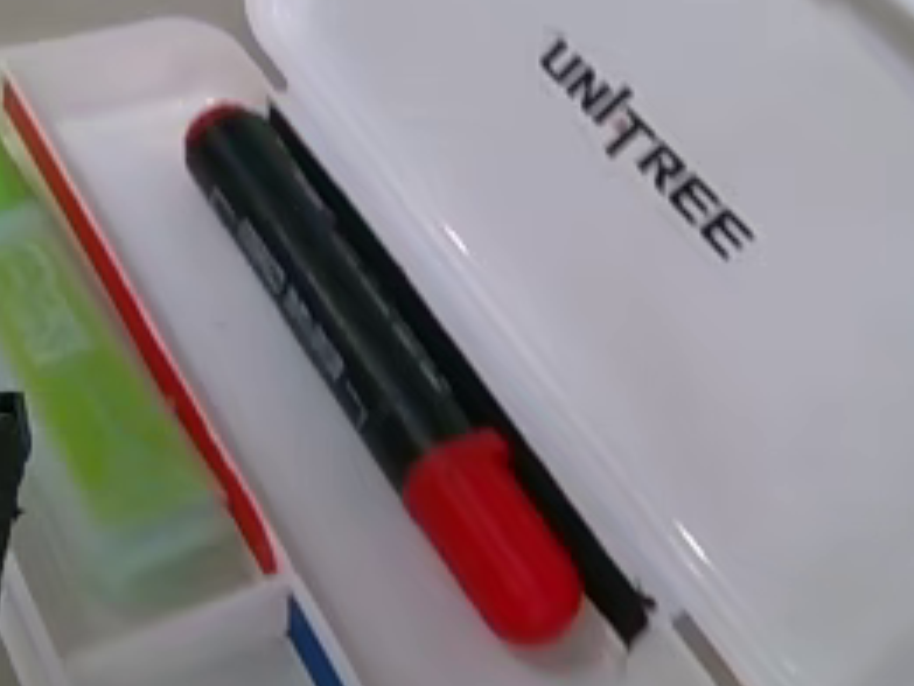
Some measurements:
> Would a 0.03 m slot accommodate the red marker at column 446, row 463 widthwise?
yes
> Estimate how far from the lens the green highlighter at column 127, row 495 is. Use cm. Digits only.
20.6
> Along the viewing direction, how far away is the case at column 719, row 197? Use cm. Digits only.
20.8
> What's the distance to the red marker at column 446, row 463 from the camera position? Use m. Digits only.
0.219
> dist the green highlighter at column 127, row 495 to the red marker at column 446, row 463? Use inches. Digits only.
2.0
